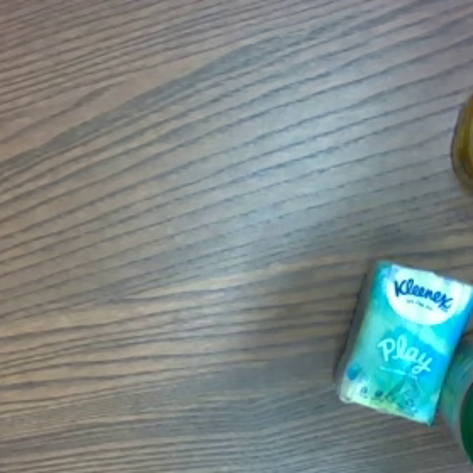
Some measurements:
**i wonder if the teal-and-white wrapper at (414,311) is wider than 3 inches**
no

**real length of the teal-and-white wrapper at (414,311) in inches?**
2.9 inches

